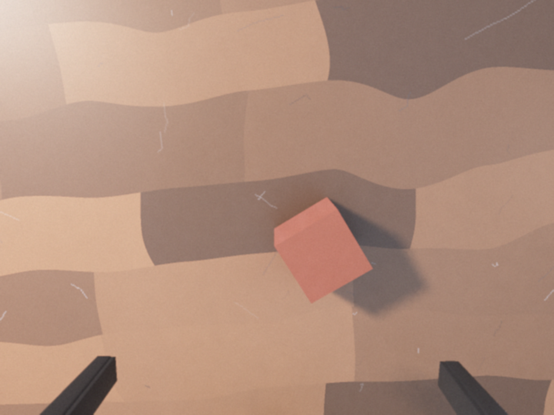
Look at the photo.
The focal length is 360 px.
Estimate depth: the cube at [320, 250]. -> 20.2 centimeters.
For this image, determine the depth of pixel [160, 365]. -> 25.9 centimeters.
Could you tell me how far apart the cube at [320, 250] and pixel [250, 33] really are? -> 13.4 centimeters.
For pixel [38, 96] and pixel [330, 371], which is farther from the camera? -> Pixel [330, 371].
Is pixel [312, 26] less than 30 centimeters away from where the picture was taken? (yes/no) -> Yes.
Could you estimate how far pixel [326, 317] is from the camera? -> 25.3 centimeters.
